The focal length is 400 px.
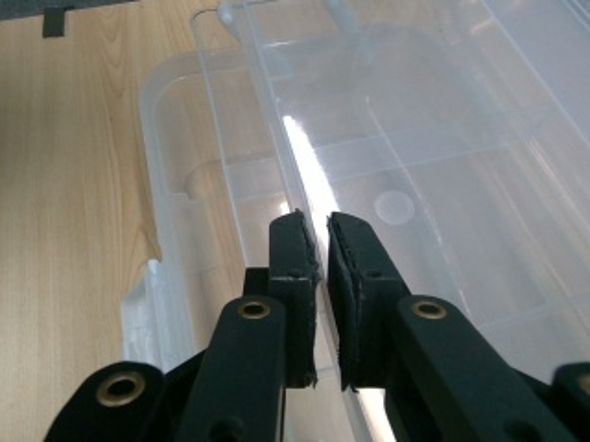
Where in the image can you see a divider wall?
(306, 174)

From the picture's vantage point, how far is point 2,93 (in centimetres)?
35.9

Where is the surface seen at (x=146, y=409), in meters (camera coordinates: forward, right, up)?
(0.052, -0.020, -0.025)

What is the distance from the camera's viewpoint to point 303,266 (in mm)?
83

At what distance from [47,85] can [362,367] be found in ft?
1.342

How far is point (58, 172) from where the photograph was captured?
32.2 cm

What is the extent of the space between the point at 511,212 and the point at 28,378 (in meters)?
0.353

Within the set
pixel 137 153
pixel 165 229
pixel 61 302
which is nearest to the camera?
pixel 165 229

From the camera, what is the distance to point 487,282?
292 mm

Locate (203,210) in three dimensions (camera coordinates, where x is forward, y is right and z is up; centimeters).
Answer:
(33.8, -7.7, 0.9)

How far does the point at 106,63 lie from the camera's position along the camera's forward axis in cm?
38.4

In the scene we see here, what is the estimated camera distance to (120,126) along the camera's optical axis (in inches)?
13.70

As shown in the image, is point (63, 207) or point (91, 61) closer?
point (63, 207)

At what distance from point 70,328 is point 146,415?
25.4 cm

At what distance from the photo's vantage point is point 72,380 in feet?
0.813

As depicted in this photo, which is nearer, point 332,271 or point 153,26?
point 332,271

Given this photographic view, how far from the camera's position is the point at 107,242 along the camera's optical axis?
295 millimetres

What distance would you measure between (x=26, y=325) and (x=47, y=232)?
70 mm
